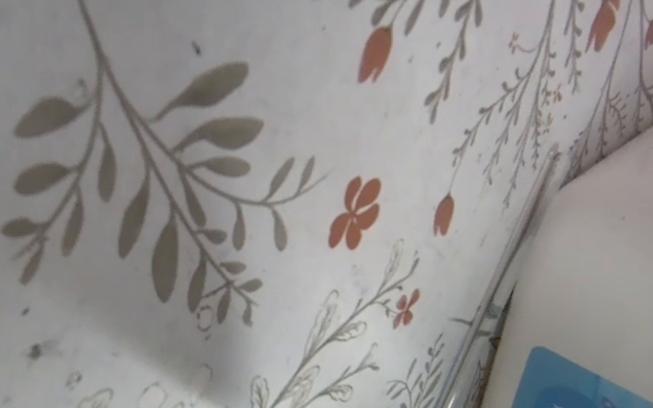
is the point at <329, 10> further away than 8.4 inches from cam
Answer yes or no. No.
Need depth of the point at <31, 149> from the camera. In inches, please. Approximately 2.3 inches.
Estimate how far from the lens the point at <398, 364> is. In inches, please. Approximately 6.3 inches.
